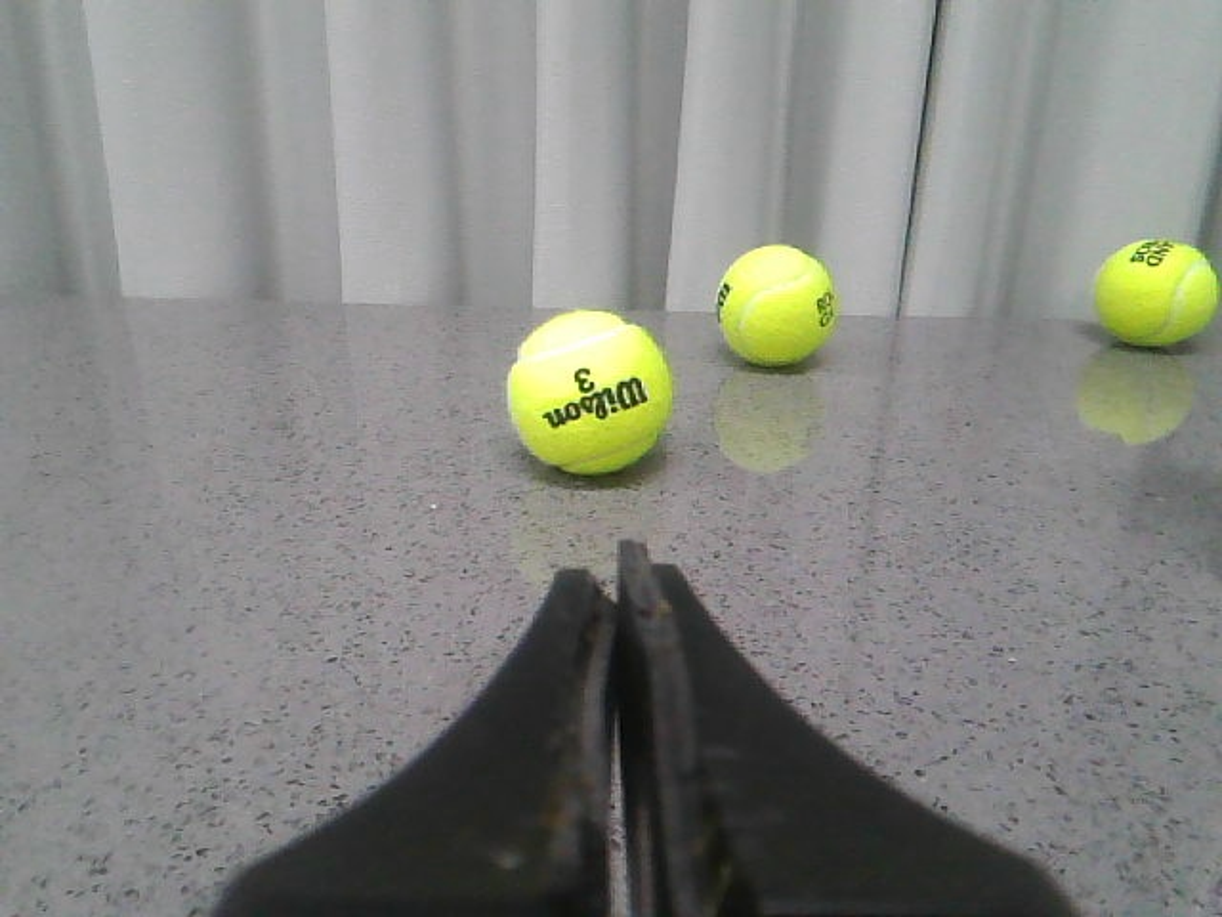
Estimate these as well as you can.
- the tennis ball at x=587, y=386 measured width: 6.8 cm
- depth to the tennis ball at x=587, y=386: 37.3 cm
